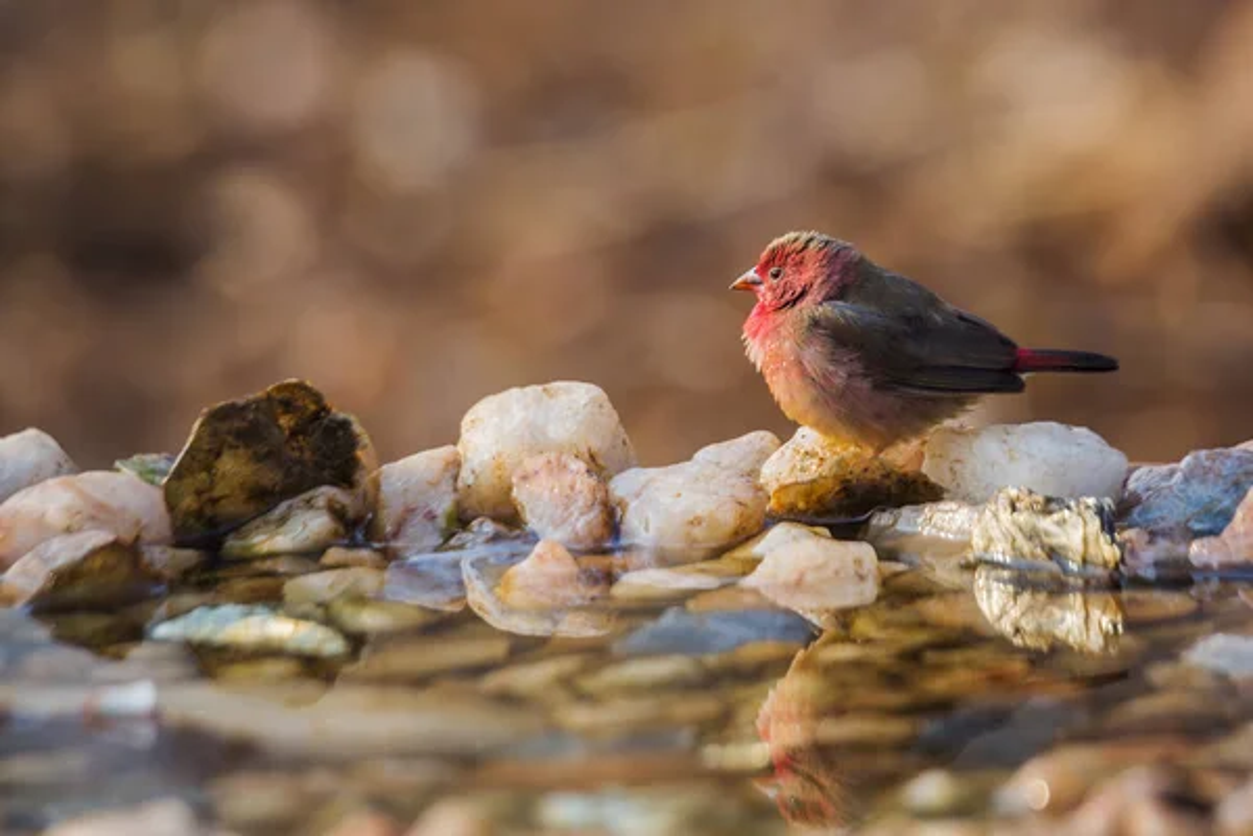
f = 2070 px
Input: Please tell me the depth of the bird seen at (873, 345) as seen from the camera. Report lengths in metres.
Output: 0.505 m
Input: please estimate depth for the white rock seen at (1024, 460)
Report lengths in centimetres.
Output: 46.4 cm
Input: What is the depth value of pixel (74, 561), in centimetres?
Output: 41.8 cm
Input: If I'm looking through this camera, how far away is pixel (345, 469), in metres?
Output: 0.475 m
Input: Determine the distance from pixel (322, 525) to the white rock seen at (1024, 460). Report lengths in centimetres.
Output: 15.7 cm
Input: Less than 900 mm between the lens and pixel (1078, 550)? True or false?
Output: true
